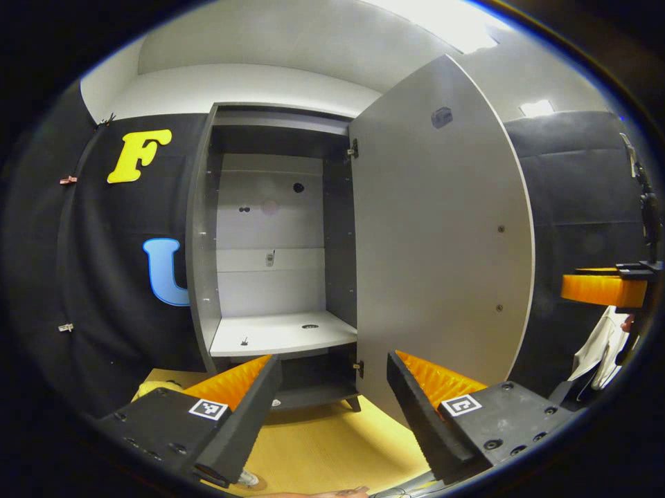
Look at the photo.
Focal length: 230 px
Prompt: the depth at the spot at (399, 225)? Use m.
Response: 0.375

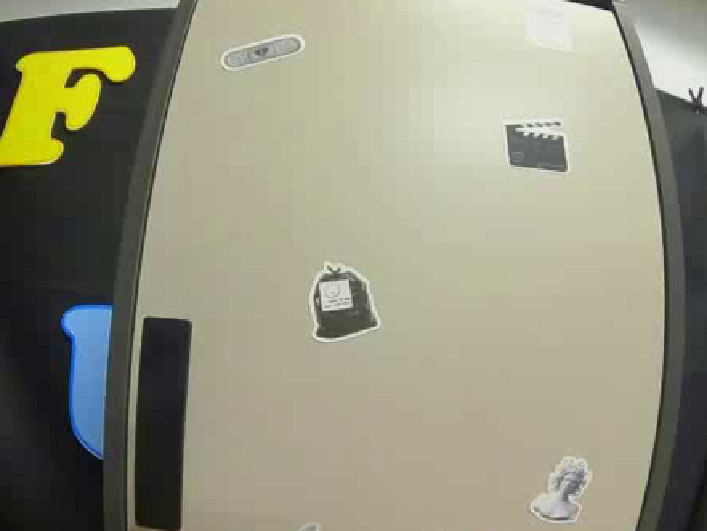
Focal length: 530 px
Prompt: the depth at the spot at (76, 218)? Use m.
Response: 0.801

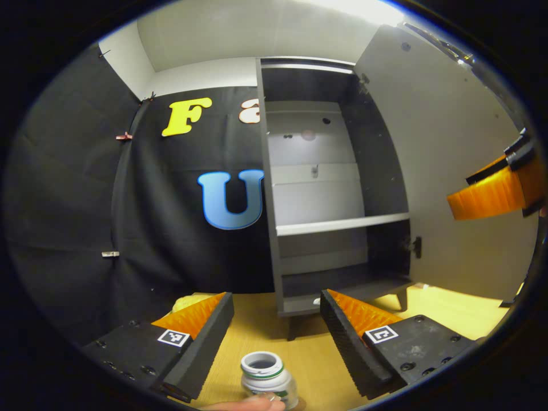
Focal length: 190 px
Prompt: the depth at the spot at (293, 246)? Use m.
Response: 0.610

